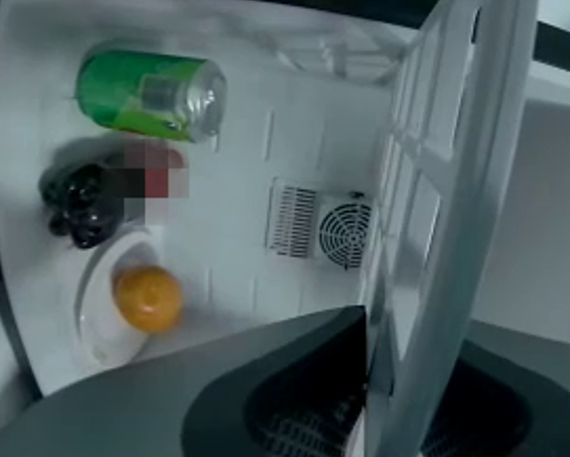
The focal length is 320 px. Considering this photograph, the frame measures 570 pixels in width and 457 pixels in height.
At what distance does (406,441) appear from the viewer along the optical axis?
0.075 m

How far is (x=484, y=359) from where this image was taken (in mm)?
66

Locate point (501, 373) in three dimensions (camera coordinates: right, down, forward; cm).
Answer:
(4.5, 3.6, 6.0)

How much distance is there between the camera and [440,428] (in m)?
0.072

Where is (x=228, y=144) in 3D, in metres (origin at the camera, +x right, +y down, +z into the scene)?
(-0.051, -0.072, 0.279)

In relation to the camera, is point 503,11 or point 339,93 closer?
point 503,11

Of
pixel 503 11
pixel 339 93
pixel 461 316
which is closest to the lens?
pixel 503 11

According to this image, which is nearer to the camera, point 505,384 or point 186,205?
point 505,384

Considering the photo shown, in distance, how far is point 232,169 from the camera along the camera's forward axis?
286 millimetres

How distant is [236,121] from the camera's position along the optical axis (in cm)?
27.0

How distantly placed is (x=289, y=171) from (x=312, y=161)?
0.022 meters

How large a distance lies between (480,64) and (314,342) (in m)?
0.081

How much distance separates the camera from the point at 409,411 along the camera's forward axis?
70mm

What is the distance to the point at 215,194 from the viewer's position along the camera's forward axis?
29.8cm

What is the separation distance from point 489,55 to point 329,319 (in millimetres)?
87

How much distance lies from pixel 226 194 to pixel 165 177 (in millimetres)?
61

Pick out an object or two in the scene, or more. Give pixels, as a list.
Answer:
- shelf (444,180)
- green can (146,91)

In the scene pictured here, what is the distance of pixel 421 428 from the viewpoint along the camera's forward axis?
7.1 cm
